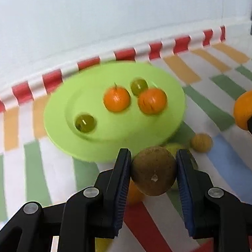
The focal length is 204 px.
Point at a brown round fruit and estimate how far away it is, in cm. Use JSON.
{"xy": [154, 171], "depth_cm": 10.1}
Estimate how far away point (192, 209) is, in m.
0.07
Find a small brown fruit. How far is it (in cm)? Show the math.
Location: (202, 142)
Opposite edges: (201, 132), (201, 153)
Apparent size = 153 - 132 = 21 px
True size: about 2.5 cm
Depth = focal length * true size / apparent size = 204 * 2.5 / 21 = 24.3 cm
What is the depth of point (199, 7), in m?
0.43
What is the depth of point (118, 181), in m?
0.09
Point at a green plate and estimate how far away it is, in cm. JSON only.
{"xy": [155, 123], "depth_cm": 27.8}
